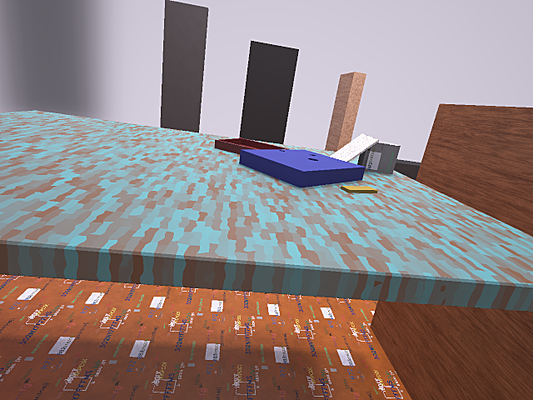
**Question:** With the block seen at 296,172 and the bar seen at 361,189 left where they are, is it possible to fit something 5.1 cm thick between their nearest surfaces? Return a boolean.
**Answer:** False

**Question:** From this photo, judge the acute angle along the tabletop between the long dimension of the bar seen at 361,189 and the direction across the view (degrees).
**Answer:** 24

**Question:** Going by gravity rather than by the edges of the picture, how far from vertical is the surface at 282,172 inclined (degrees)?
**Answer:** 0

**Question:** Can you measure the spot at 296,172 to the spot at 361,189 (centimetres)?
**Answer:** 11.9

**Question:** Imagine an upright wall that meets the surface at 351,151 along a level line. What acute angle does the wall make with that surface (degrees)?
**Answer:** 45

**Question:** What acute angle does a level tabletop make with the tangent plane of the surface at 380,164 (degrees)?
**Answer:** 90

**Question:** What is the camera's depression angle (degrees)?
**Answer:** 18

